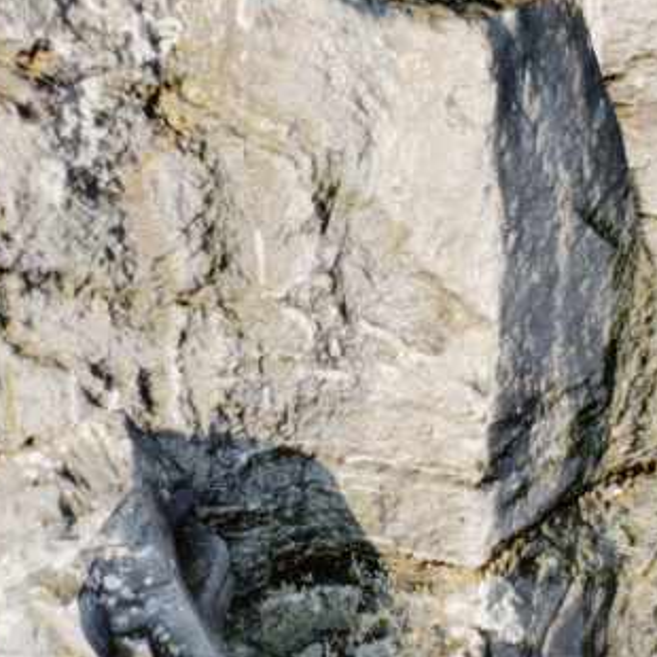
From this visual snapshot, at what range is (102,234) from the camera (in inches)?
238

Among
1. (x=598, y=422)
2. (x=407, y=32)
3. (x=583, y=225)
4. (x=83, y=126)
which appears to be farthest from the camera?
(x=598, y=422)

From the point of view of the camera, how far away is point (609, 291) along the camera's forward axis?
700 centimetres

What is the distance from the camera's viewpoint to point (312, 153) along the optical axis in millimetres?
5829

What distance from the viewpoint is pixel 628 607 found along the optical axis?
8.98 metres

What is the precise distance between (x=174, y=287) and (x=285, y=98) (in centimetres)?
202

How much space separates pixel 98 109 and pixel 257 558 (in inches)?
195

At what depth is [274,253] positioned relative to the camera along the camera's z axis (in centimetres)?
625

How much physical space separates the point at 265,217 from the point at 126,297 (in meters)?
1.54

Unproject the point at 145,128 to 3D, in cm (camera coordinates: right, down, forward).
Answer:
(-166, -182, 583)

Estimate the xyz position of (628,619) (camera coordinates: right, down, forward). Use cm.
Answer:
(357, 351, 908)

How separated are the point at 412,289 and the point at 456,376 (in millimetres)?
924

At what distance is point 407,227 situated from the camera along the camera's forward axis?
236 inches

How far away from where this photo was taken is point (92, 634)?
5.72m

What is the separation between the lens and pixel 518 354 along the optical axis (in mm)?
6564

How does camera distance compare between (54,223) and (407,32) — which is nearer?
(407,32)

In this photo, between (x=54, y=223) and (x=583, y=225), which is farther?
(x=583, y=225)

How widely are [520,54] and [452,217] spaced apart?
137 centimetres

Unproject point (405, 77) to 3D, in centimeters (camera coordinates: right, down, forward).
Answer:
(60, -205, 549)

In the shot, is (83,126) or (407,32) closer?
(407,32)

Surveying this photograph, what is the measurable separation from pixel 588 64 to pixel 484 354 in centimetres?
259

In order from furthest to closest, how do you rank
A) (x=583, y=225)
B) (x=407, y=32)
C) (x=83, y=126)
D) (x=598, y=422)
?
(x=598, y=422) > (x=583, y=225) > (x=83, y=126) > (x=407, y=32)

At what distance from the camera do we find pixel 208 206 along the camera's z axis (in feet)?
20.2
